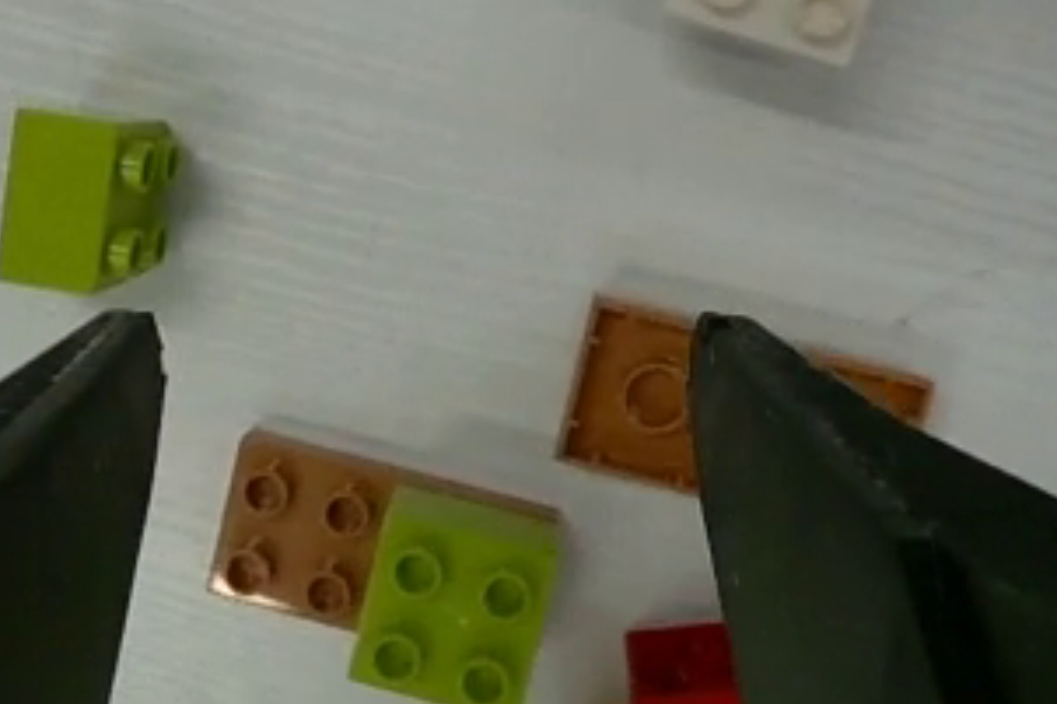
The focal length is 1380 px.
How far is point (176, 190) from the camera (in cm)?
27.3
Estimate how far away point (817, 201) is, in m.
0.260
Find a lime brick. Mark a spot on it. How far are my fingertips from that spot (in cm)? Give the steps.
Where the fingertips would meet: pixel (418, 345), depth ≈ 14.9 cm
Lime brick: pixel (467, 569), depth ≈ 24.2 cm
Ahead = object depth - fingertip depth = 24.2 - 14.9 = 9.3 cm
Right of the fingertips ≈ 0.9 cm
Down from the fingertips ≈ 5.2 cm
Straight-line distance = sqrt(ahead^2 + right^2 + down^2) = sqrt(9.3^2 + 0.9^2 + 5.2^2) = 10.7 cm
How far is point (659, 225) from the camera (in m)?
0.264
